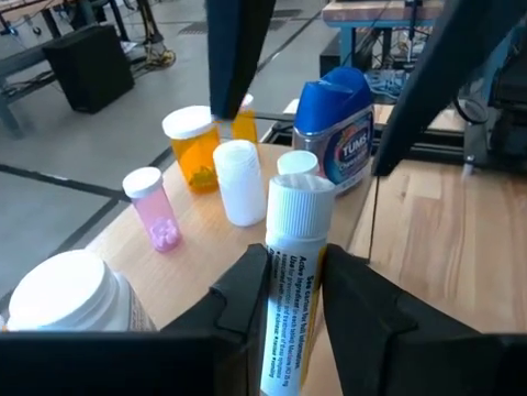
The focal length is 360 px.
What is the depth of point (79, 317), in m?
0.137
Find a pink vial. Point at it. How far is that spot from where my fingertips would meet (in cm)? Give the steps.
Where the fingertips would meet: at (301, 263), depth ~ 11.0 cm
Pink vial: at (142, 183), depth ~ 24.1 cm
Ahead = object depth - fingertip depth = 24.1 - 11.0 = 13.1 cm
Right of the fingertips ~ -9.6 cm
Down from the fingertips ~ -3.1 cm
Distance = sqrt(ahead**2 + right**2 + down**2) = sqrt(13.1**2 + (-9.6)**2 + (-3.1)**2) = 16.5 cm
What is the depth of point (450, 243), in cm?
43.2
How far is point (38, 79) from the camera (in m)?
2.811
